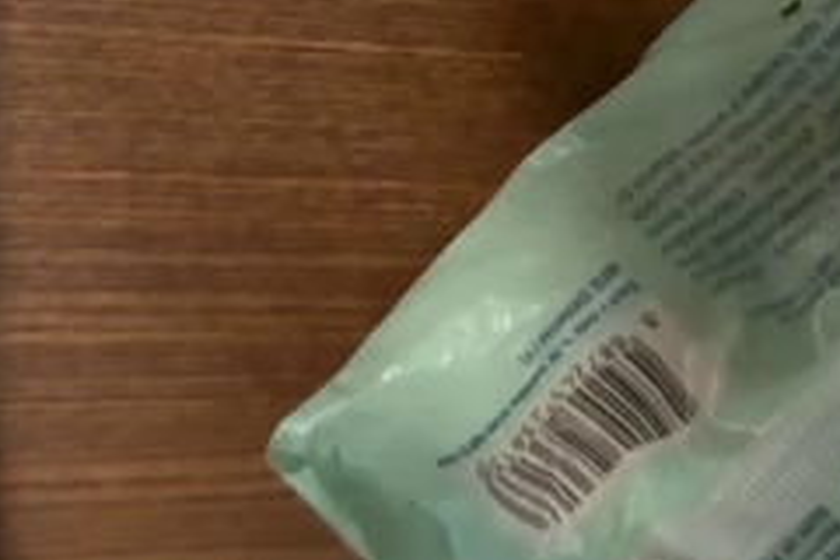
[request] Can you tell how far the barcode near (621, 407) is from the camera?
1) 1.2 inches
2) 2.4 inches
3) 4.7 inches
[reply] 3) 4.7 inches
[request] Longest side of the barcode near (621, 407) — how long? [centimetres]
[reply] 2.3 centimetres
